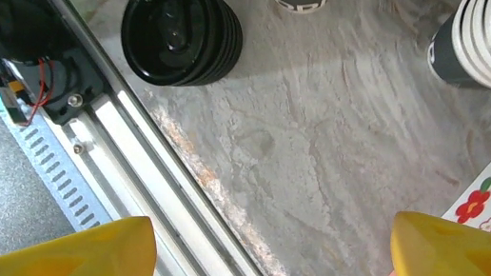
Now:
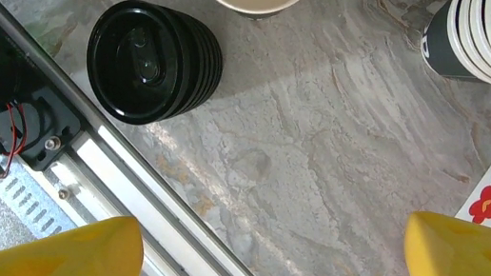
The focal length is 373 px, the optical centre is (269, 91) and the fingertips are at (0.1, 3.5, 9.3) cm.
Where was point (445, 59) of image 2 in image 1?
[448, 62]
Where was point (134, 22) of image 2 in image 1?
out of view
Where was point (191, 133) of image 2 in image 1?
[204, 107]
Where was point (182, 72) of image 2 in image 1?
[206, 43]
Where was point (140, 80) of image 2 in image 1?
[167, 47]
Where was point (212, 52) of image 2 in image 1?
[235, 32]
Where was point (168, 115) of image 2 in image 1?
[187, 81]
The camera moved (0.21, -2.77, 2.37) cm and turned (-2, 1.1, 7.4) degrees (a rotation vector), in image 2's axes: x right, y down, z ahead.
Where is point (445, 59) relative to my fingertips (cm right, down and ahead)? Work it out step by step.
Same point in image 1: (448, 62)
Lens distortion: small
Corrected for the turn = (448, 62) rotated by (2, -1.1, -7.4) degrees = (434, 27)
Parallax in y = 27 - 59 = -32 px
Pixels from centre = 27 - 91 = -64 px
Depth = (focal length · move down - pixels from centre · move ahead) / parallax = (373 · (-2.77) - (-64) · 2.37) / (-32) = (-1033.21 - (-151.68)) / (-32) = -881.53 / (-32) = 27.5 cm
Right of the camera = (x - centre x) · depth / focal length = (445 - 269) · 27.5 / 373 = 13.0 cm
Down from the camera = (y - centre y) · depth / focal length = (59 - 91) · 27.5 / 373 = -2.4 cm
Offset = (right, down, depth) - fingertips = (13.0, -2.4, 27.5) - (0.1, 3.5, 9.3) = (12.9, -5.9, 18.2) cm
Between the fingers? no
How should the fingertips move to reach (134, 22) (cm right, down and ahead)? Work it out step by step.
Same point in image 1: out of view, so can't triangulate
Estimated depth ≈ 28.3 cm
Right of the camera = (x - centre x) · depth / focal length = (134 - 269) · 28.3 / 373 = -10.2 cm
Down from the camera = (y - centre y) · depth / focal length = (22 - 91) · 28.3 / 373 = -5.2 cm
Offset = (right, down, depth) - fingertips = (-10.2, -5.2, 28.3) - (0.1, 3.5, 9.3) = (-10.3, -8.7, 19.0) cm
Between the fingers? no
